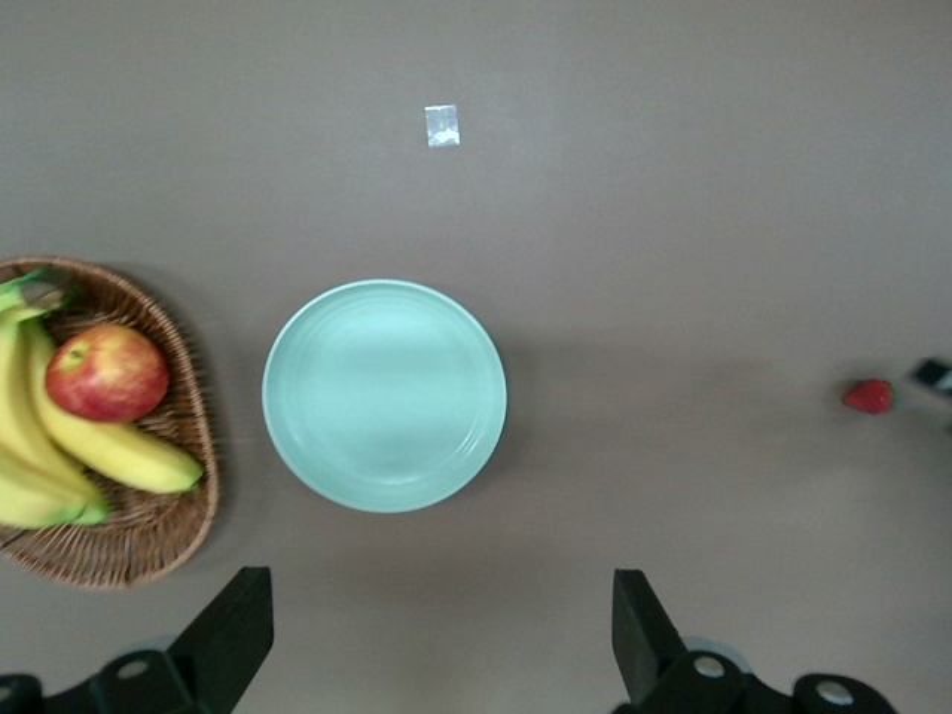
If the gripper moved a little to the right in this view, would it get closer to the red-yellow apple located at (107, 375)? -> no
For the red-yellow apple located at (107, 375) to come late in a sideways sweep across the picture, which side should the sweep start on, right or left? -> right
